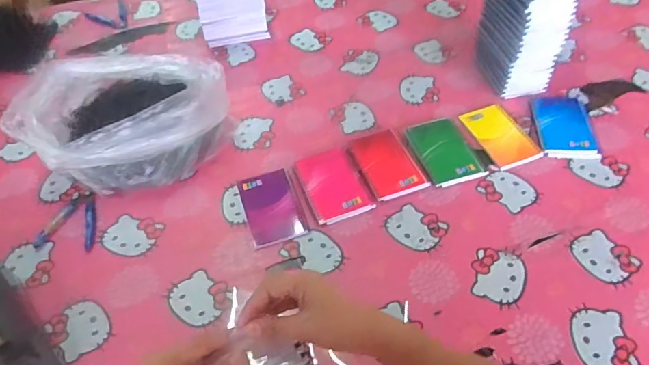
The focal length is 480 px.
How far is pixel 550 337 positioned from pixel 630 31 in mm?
750

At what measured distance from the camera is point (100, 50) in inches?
41.47

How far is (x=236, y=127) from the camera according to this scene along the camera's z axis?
875 mm

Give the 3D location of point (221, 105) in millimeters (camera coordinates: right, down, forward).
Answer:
(-173, -130, 813)

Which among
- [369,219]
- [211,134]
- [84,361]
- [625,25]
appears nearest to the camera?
[84,361]

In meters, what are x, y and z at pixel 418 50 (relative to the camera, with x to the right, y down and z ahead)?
(0.196, -0.277, 1.003)

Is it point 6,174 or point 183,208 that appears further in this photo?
point 6,174

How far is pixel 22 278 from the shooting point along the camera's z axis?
688mm

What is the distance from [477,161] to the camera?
783 millimetres

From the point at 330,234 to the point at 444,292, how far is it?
181mm

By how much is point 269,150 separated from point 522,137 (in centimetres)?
43.2

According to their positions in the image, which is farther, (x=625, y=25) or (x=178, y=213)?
(x=625, y=25)

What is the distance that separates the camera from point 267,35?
3.409 feet

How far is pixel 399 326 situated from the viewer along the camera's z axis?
1.404 feet

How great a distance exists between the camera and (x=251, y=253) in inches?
27.51

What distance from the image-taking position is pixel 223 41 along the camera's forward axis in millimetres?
1033

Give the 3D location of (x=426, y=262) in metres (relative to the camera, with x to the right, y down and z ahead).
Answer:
(0.144, 0.113, 0.674)

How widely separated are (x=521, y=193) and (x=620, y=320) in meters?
0.224

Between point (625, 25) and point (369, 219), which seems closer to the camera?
point (369, 219)

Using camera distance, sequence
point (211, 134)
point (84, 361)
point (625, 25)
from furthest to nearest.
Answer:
point (625, 25) → point (211, 134) → point (84, 361)

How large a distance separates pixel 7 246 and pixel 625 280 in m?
0.890

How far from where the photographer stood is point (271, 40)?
40.87 inches

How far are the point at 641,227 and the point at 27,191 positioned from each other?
3.174 ft
